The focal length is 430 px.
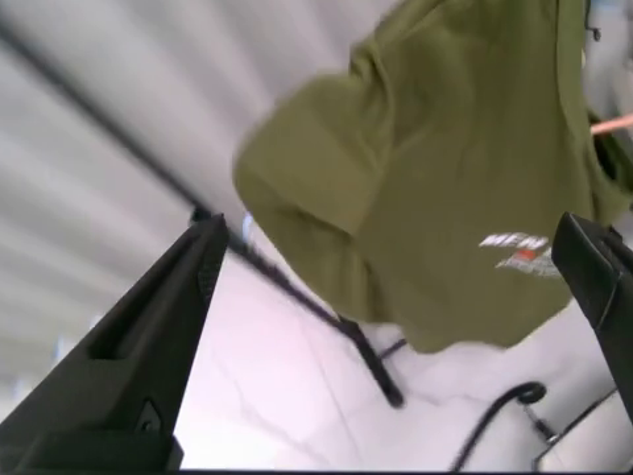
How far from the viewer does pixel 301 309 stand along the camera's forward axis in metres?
1.366

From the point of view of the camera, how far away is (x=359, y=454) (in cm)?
109.5

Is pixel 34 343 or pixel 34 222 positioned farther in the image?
pixel 34 343

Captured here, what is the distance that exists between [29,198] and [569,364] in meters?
1.490

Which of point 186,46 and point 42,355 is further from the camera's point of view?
point 42,355

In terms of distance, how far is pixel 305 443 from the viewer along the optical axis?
116.7cm

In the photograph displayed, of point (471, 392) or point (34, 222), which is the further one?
point (34, 222)

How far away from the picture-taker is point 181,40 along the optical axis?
109.5 cm

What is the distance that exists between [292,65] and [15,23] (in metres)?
0.638

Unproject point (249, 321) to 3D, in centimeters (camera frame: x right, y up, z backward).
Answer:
(-21.1, -27.4, -142.5)

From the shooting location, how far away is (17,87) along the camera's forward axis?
103.8 cm

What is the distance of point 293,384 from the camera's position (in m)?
1.261

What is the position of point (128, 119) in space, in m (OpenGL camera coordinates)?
(-0.492, 0.313, -1.180)

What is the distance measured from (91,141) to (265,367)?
799mm

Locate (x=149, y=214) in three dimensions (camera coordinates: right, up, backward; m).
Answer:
(-0.537, 0.076, -1.451)

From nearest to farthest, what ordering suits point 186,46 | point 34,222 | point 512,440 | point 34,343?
point 512,440, point 186,46, point 34,222, point 34,343

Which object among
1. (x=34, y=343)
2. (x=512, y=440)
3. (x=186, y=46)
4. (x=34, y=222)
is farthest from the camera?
(x=34, y=343)

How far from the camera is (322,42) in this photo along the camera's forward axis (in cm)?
121.8

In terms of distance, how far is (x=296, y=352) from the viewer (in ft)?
4.278

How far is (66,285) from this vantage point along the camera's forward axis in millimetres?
1485

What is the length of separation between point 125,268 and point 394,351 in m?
0.969

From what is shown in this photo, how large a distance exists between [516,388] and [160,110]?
1.189 m

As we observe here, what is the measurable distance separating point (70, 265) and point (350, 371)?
0.955m
